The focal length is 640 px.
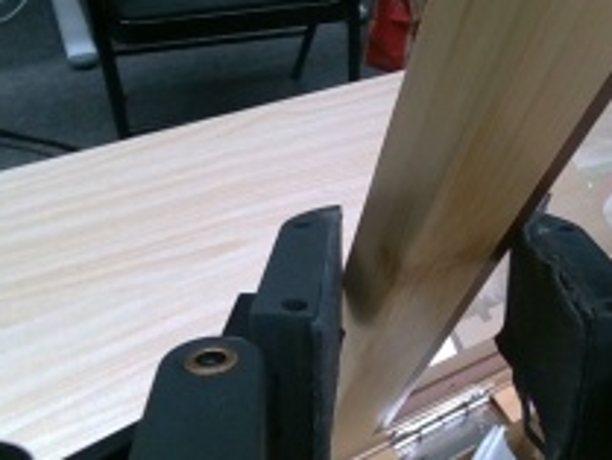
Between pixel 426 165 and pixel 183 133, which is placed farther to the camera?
pixel 183 133

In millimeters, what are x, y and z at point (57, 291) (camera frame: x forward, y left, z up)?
(330, 122, -31)

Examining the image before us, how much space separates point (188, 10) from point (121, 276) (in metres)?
0.775

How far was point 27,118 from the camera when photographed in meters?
1.480

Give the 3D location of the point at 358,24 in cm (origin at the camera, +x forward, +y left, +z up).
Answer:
(112.0, -9.5, 36.2)

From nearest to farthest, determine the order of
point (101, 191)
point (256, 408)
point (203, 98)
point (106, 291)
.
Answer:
point (256, 408) < point (106, 291) < point (101, 191) < point (203, 98)

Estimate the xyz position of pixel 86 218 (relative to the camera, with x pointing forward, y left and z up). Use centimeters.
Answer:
(36.7, 12.0, 0.6)

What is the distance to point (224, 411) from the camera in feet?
0.212

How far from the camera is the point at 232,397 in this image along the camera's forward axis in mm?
67

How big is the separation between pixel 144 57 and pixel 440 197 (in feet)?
5.583

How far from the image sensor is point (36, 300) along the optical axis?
32.8 cm

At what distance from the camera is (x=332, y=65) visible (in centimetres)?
166.2

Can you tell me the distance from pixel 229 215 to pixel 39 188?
112 mm

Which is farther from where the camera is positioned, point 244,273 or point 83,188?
point 83,188

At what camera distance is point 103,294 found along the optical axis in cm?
33.0

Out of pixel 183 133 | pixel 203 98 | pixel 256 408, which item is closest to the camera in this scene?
pixel 256 408

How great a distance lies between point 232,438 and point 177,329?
260 mm

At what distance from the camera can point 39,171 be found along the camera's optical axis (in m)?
0.396

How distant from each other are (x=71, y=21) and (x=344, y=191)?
1.560 meters

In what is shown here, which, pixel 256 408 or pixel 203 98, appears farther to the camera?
pixel 203 98

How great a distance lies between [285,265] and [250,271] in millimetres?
255

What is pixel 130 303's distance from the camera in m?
0.326

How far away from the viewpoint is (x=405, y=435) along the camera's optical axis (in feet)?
0.639
